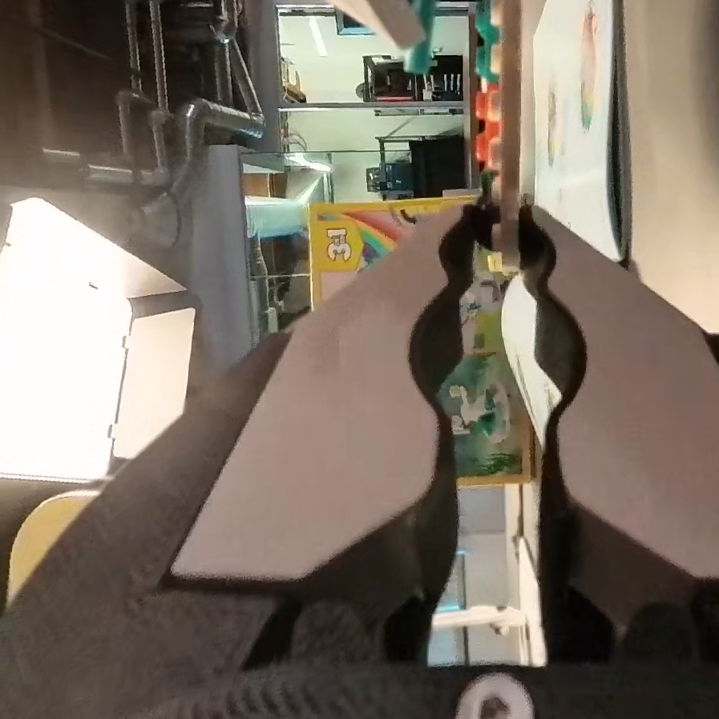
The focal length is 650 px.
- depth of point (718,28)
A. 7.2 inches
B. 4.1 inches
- B
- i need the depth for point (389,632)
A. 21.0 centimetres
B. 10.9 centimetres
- A
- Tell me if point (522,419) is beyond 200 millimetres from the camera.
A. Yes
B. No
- A
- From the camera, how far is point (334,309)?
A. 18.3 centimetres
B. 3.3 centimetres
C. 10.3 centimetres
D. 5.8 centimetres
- C
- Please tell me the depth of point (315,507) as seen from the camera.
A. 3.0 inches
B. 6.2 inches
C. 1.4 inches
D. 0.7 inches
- A
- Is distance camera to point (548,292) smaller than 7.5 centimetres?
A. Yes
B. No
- B
